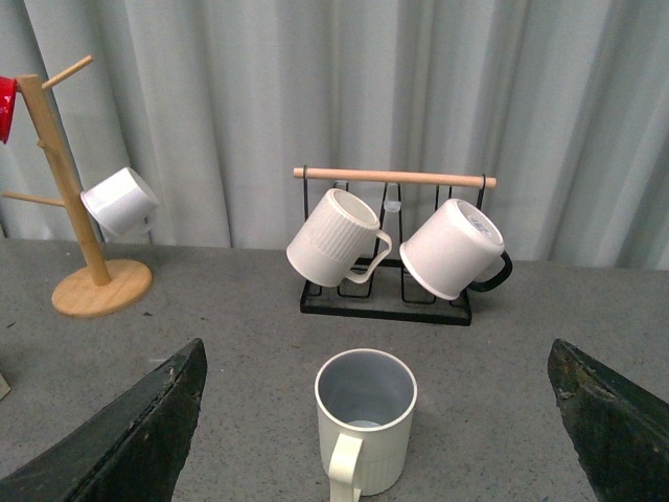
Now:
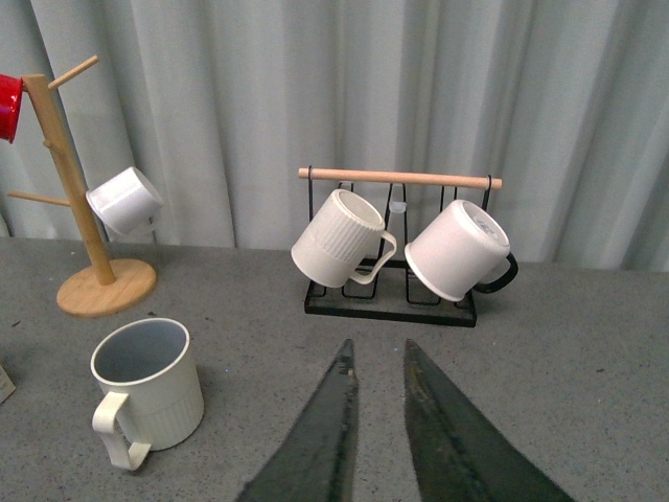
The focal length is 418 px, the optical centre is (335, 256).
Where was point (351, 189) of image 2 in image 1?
[346, 189]
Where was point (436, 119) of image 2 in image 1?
[431, 119]
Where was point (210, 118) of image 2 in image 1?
[205, 118]
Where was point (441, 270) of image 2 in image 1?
[436, 269]
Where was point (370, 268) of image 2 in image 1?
[365, 267]
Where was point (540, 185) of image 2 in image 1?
[535, 184]
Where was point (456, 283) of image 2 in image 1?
[451, 282]
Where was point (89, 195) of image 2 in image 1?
[84, 195]
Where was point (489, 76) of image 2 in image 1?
[483, 76]
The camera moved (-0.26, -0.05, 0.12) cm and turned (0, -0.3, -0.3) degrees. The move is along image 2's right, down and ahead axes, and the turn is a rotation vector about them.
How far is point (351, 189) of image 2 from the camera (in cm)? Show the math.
In image 1: (346, 189)
Lens distortion: small
Corrected for the turn = (346, 189) rotated by (0, 0.3, 0.3) degrees = (349, 189)
Parallax in x = 349 − 351 = -2 px, too small to triangulate
Estimated depth ≈ 55.3 cm
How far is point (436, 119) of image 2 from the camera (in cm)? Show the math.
In image 1: (431, 119)
Lens distortion: small
Corrected for the turn = (431, 119) rotated by (0, 0.3, 0.3) degrees = (434, 119)
Parallax in x = 434 − 436 = -2 px, too small to triangulate
Estimated depth ≈ 61.3 cm
